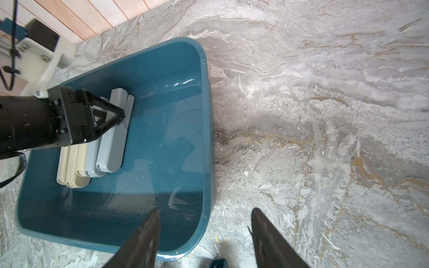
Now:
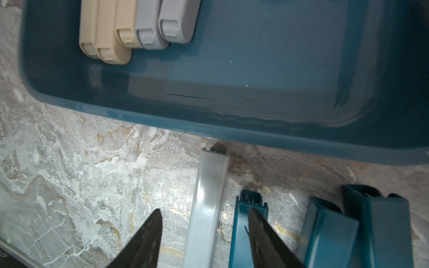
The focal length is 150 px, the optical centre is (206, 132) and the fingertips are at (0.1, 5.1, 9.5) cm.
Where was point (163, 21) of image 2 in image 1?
[98, 165]
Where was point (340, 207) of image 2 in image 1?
out of view
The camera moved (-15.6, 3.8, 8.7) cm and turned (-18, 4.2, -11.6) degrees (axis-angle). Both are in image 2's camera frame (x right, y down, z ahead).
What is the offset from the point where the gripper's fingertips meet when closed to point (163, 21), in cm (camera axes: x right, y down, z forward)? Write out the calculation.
Same point in image 1: (98, 165)
Lens distortion: small
Without the rotation = (98, 165) rotated by (18, -4.2, 11.6) degrees = (80, 93)
Parallax in x = 80 - 163 = -83 px
Pixels from centre = 80 - 206 = -126 px
Depth = (focal length × move right - pixels from centre × move ahead) / parallax = (150 × (-15.6) - (-126) × 8.7) / (-83) = (-2340 - (-1096.2)) / (-83) = -1243.8 / (-83) = 15.0 cm
Right of the camera ≈ -4.2 cm
Down from the camera ≈ -10.4 cm
Offset = (right, down, depth) - fingertips = (-4.2, -10.4, 15.0) - (0.1, 5.1, 9.5) = (-4.3, -15.5, 5.5) cm
Between the fingers? no
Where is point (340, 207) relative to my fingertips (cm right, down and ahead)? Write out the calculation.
Same point in image 1: out of view, so can't triangulate
Depth ≈ 14.0 cm
Right of the camera ≈ 12.5 cm
Down from the camera ≈ 6.6 cm
Offset = (right, down, depth) - fingertips = (12.5, 6.6, 14.0) - (0.1, 5.1, 9.5) = (12.4, 1.5, 4.5) cm
Between the fingers? no
